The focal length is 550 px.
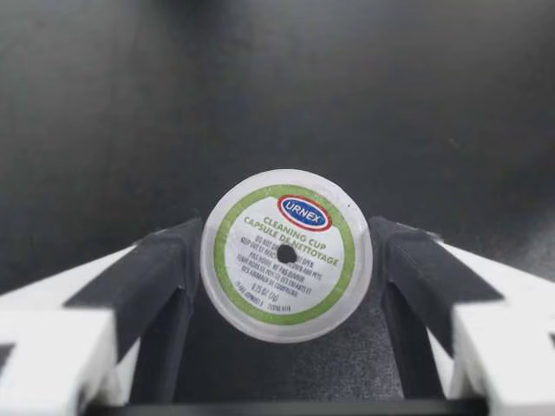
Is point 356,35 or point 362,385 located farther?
point 356,35

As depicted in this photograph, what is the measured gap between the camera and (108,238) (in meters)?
0.30

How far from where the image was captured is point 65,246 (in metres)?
0.30

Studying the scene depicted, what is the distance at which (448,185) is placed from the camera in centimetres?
32.5

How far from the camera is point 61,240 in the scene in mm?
297

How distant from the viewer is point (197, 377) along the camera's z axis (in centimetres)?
26.8

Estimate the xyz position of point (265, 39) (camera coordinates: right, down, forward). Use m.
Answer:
(-0.019, -0.110, 0.367)

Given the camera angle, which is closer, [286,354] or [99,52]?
[286,354]

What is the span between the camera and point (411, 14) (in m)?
0.38

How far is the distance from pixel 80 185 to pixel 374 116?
17.9 centimetres

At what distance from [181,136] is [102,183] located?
2.09 inches

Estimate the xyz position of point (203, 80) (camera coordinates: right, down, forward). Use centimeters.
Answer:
(-5.8, -7.9, 35.0)

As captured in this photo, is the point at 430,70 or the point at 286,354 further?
the point at 430,70

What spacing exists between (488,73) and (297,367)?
22.8 cm

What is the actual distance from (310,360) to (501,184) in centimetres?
15.4

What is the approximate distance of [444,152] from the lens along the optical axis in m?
0.33

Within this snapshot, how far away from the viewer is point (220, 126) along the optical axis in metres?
0.34

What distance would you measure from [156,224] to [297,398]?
4.71 inches

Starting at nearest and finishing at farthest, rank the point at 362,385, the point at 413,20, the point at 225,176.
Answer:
the point at 362,385, the point at 225,176, the point at 413,20

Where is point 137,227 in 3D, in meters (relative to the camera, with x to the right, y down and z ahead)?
(-0.086, 0.012, 0.303)

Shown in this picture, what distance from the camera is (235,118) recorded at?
0.34 meters

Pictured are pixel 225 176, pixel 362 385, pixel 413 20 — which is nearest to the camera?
pixel 362 385

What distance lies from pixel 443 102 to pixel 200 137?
0.504 feet
